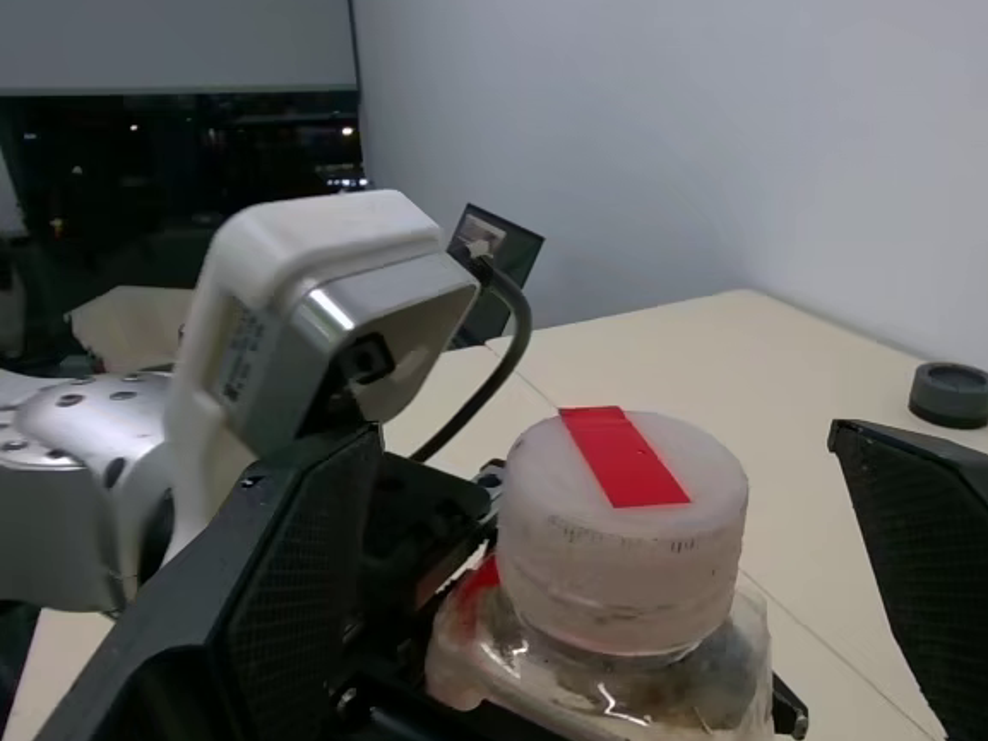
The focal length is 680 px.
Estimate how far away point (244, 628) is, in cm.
6.0
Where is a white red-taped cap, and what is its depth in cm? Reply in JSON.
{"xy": [634, 579], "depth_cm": 8.8}
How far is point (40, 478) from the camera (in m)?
0.17
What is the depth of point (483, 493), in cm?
14.6
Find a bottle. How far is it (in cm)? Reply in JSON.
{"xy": [603, 625], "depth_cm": 9.2}
